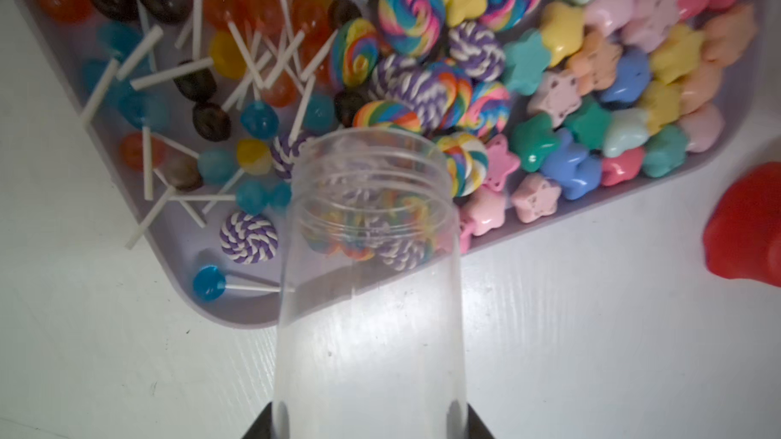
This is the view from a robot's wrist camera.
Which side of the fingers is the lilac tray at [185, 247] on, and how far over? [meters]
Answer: 0.089 m to the left
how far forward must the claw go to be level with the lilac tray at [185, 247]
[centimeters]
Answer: approximately 6.4 cm
